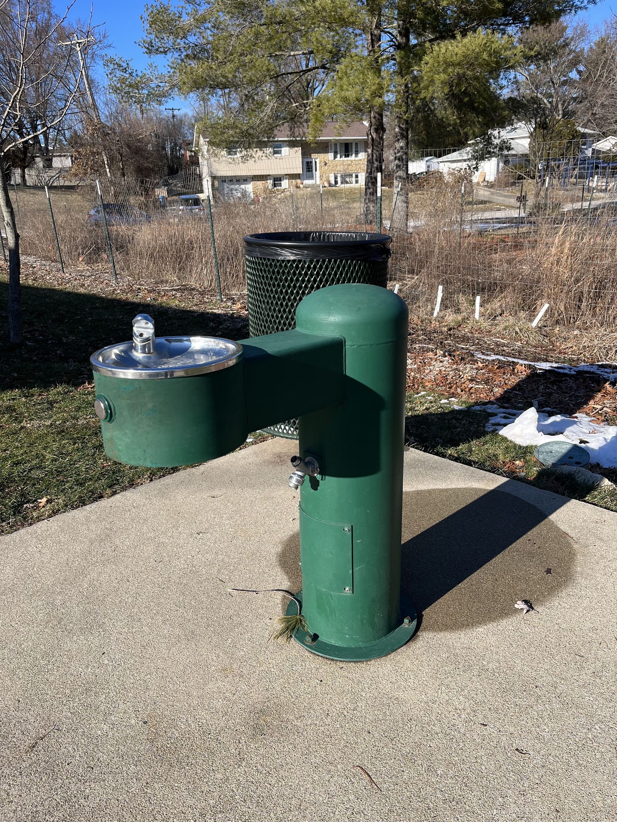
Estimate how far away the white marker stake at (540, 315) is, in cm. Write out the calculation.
Edge pixels: (548, 303), (532, 327)
True size ≈ 35.2 cm
Size in pixels = √((548 - 532)² + (327 - 303)²) = 29 px
Focal length ≈ 610 px
Distance from the camera = focal length × true size / size in pixels = 610 × 35.2 / 29 = 740.4 cm
